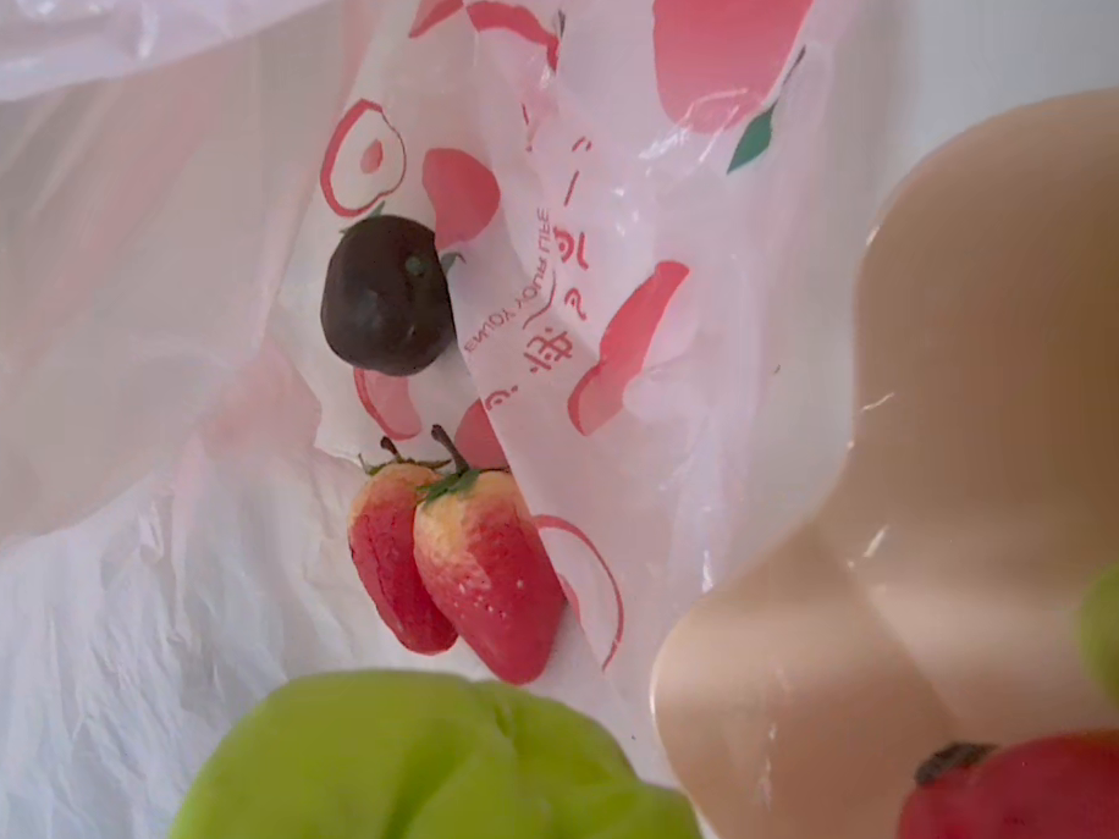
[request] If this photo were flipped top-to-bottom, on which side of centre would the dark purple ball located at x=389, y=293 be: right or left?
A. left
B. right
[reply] A
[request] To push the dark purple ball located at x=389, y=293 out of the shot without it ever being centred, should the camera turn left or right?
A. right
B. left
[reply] A
